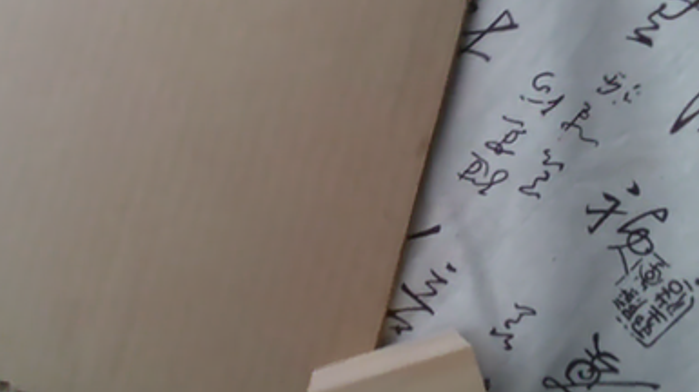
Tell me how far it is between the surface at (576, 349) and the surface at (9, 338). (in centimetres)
approx 23.7 centimetres
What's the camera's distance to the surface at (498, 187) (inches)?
I'd estimate 13.6 inches.
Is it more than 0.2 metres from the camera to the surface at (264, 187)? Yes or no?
Yes.
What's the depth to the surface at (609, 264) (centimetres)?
That's 33.7 centimetres.
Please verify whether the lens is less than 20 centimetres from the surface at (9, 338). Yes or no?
No.
